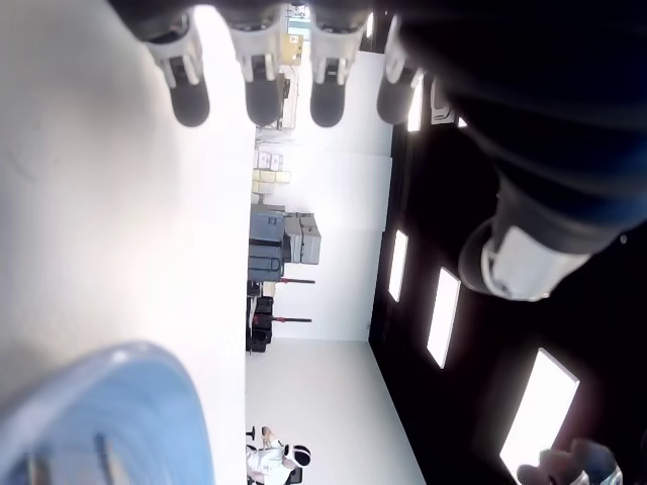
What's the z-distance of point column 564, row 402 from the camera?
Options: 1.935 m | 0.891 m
1.935 m
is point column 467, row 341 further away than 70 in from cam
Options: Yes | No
Yes
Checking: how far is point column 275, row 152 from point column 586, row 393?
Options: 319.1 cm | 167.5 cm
319.1 cm
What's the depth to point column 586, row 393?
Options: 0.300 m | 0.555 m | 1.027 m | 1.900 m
1.900 m
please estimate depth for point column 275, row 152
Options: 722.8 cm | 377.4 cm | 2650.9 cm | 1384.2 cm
377.4 cm
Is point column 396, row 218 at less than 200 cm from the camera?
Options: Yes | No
No
